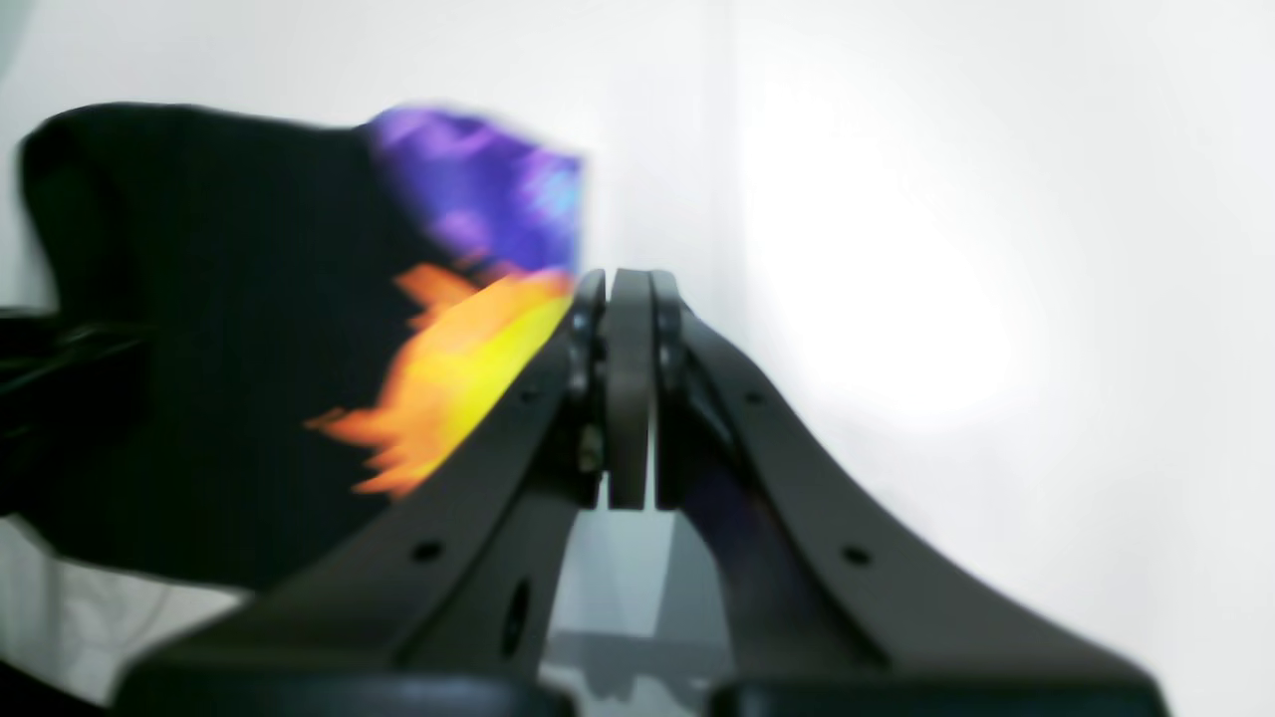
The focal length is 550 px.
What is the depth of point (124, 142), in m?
0.254
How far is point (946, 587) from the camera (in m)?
0.053
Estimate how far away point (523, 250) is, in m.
0.218
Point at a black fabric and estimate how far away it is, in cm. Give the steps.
Location: (227, 235)
Edge pixels: (185, 579), (246, 116)
Size in pixels = √((246 - 185)² + (579 - 116)²) = 467 px
True size ≈ 21.0 cm
Depth = focal length · true size / size in pixels = 550 · 21.0 / 467 = 24.7 cm
